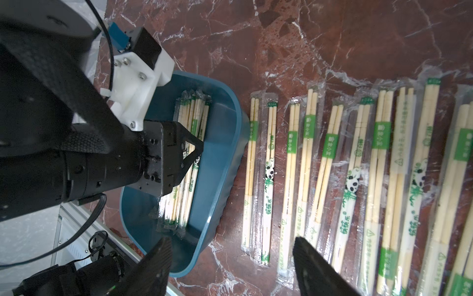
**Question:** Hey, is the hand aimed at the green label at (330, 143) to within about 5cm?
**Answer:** nope

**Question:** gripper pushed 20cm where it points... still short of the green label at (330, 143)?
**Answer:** nope

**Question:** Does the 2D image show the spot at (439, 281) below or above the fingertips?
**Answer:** below

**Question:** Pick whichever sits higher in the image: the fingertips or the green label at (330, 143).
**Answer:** the green label at (330, 143)

